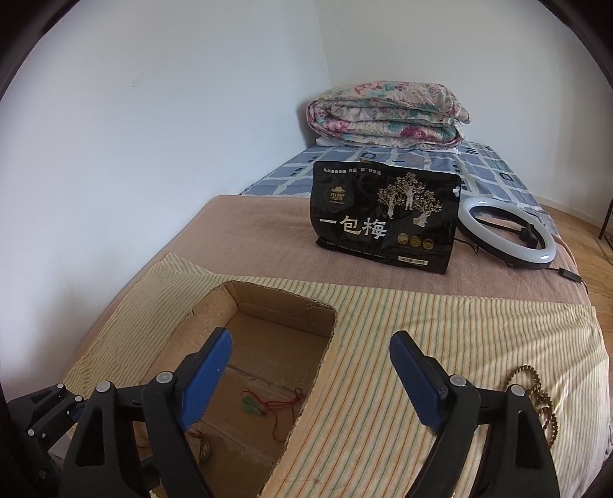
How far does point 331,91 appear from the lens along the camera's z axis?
2.797ft

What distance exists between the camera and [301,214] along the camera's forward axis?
0.527 meters

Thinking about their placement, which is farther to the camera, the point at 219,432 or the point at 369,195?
the point at 369,195

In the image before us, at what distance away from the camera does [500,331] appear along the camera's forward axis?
0.227 meters

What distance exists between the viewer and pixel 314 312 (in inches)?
9.91

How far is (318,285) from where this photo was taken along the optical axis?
348mm

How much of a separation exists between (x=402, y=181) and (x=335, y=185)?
0.362 ft

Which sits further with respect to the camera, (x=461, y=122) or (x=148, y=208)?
(x=461, y=122)

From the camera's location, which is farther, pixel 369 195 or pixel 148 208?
pixel 148 208

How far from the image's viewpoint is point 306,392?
0.226 m

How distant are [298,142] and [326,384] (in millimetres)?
1073

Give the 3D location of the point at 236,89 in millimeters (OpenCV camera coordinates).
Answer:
(-247, -600, 610)

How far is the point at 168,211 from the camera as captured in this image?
531mm

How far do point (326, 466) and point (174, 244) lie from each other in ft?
1.834

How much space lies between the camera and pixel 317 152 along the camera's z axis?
1.012 metres

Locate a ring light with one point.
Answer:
(506, 234)

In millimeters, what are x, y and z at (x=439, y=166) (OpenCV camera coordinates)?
(479, -362, 712)

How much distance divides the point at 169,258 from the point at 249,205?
0.252 m
